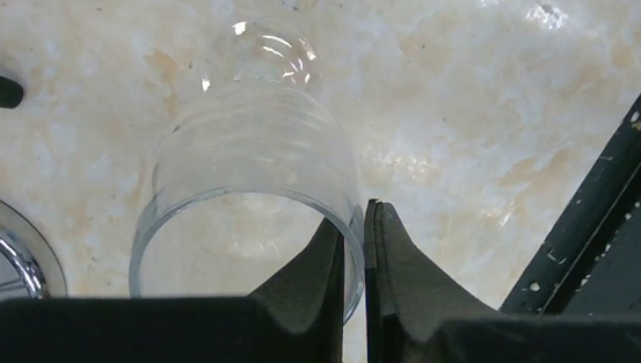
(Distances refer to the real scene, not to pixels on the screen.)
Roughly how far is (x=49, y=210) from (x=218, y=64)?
0.15 m

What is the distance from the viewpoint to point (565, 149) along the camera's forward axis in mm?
320

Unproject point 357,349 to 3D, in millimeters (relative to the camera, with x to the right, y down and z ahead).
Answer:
(27, 119, 363)

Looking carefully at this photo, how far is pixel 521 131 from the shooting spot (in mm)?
317

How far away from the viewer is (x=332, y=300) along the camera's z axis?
91 millimetres

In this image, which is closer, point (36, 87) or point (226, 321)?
point (226, 321)

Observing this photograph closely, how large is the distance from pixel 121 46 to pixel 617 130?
328mm

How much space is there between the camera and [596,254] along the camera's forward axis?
34.1cm

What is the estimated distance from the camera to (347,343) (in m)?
0.36

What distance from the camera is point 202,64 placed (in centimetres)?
30.9

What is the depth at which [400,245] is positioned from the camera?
0.360 feet

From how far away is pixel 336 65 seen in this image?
0.31 m

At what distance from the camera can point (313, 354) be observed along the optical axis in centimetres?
6.6

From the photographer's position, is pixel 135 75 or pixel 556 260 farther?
pixel 556 260

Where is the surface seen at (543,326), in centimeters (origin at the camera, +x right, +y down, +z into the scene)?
(1.5, 1.0, 3.3)

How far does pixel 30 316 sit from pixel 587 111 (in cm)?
34.2

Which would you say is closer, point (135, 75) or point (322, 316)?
point (322, 316)

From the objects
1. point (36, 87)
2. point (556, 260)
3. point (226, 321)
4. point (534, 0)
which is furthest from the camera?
point (556, 260)

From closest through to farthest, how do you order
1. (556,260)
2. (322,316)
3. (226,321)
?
(226,321) < (322,316) < (556,260)

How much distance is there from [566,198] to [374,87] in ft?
0.50

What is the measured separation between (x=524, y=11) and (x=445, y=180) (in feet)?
0.39

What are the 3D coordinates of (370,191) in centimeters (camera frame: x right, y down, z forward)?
(3.3, 0.7, 33.1)

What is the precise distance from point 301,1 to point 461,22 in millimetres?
99
